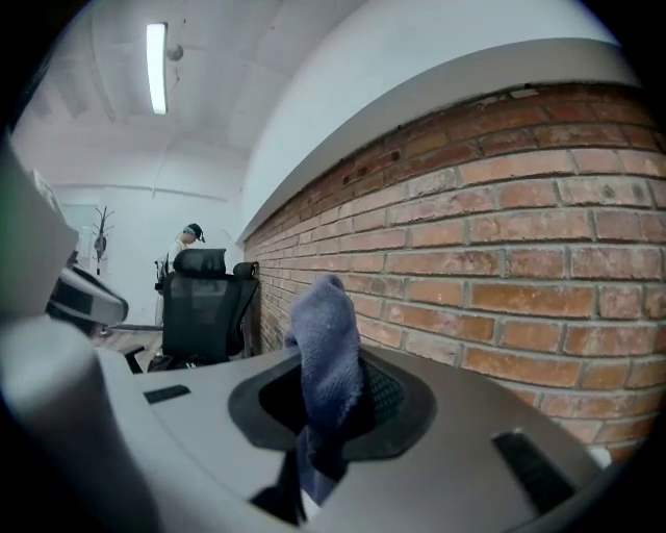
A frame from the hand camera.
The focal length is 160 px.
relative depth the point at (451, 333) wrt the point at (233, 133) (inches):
-60.9
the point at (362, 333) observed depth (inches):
16.2
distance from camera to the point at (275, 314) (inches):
37.9
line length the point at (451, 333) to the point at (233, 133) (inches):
130.1
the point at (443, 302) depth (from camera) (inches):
10.5
